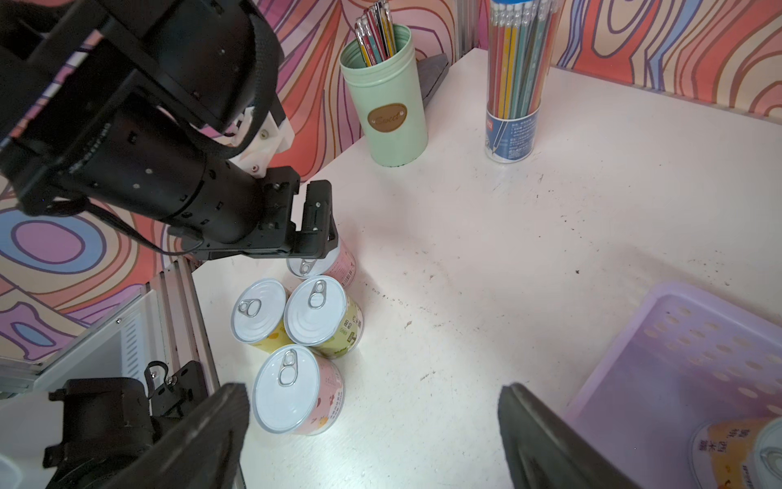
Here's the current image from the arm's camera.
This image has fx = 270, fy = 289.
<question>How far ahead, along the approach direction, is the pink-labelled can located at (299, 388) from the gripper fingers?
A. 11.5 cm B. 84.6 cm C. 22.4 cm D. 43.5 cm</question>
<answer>A. 11.5 cm</answer>
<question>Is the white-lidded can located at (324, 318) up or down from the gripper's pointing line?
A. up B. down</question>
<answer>B. down</answer>
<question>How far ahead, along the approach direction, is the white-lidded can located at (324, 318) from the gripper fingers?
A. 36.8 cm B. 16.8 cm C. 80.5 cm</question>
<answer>B. 16.8 cm</answer>
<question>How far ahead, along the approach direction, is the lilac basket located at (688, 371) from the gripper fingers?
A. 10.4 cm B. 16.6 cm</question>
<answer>A. 10.4 cm</answer>
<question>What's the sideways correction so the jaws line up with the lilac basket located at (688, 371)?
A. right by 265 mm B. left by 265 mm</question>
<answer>A. right by 265 mm</answer>
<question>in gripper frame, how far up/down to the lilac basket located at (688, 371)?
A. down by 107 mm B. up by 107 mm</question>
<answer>A. down by 107 mm</answer>
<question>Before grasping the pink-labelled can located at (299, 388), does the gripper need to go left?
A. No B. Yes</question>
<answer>B. Yes</answer>
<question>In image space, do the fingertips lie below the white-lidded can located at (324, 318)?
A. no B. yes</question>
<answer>B. yes</answer>
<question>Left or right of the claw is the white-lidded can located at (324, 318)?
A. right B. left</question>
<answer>B. left</answer>
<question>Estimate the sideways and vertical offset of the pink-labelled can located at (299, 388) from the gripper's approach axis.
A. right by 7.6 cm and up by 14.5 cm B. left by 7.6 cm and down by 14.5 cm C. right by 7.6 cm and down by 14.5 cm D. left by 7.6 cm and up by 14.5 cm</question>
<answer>B. left by 7.6 cm and down by 14.5 cm</answer>
